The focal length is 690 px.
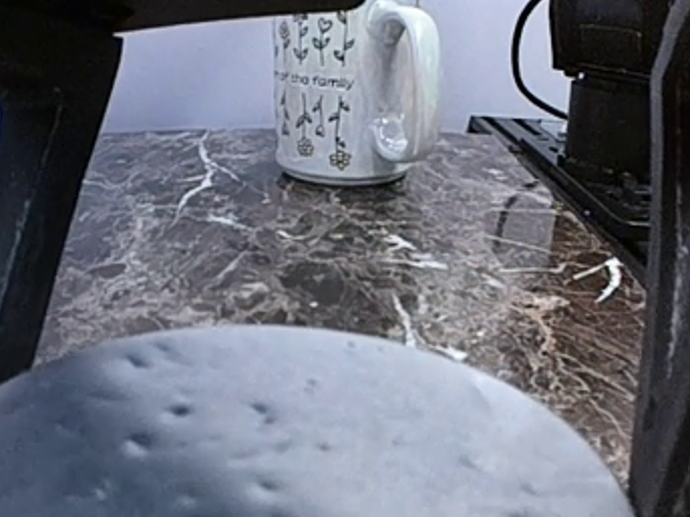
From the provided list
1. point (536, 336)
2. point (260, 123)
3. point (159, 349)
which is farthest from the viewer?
point (260, 123)

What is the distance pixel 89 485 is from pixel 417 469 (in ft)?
0.115

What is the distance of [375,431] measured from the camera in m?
0.078

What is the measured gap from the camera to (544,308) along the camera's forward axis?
10.73 inches

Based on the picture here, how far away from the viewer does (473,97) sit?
643 millimetres

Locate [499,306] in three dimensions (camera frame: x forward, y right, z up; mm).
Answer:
(271, 62, -18)

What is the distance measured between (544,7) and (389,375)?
622mm

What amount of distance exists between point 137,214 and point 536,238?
0.209 meters

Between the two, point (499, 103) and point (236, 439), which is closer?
point (236, 439)

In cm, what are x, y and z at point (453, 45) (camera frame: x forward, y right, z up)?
(62.3, 10.3, 19.9)

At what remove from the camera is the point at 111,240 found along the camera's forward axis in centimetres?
32.5

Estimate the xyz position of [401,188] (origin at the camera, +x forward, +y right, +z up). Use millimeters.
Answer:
(411, 34, 42)

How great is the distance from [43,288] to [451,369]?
0.220 ft

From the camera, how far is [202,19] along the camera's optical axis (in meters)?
0.119

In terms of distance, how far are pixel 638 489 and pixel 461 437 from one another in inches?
0.84

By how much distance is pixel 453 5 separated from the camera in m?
0.608

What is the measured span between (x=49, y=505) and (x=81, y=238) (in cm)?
28.7

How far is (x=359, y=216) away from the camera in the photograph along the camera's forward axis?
363 mm

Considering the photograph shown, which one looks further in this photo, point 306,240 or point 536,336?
point 306,240

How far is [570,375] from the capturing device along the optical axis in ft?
0.743

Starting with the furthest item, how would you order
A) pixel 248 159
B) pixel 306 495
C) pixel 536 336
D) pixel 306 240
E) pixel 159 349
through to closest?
pixel 248 159, pixel 306 240, pixel 536 336, pixel 159 349, pixel 306 495

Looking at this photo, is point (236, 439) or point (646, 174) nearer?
point (236, 439)

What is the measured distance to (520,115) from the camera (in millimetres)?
649
